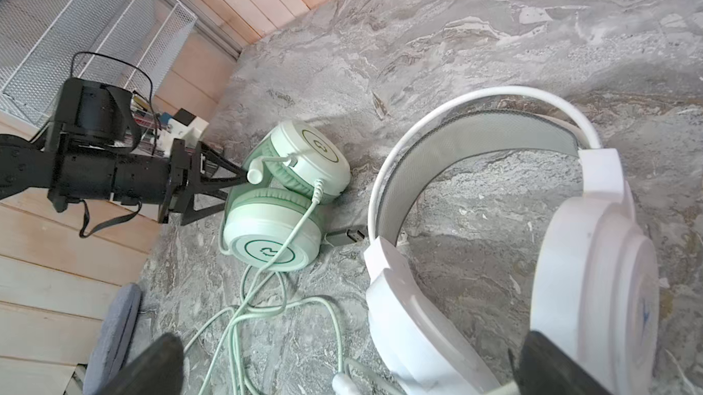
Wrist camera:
> In a 180-degree rotated copy of this photo, is the gripper to the left of the white headset @ x=593, y=298?
no
> If a gripper meant to grasp the rightmost of the white headset @ x=593, y=298 or the mint green headphones @ x=295, y=157 in the image slipped onto the other one, which did it end up grasping?
the mint green headphones
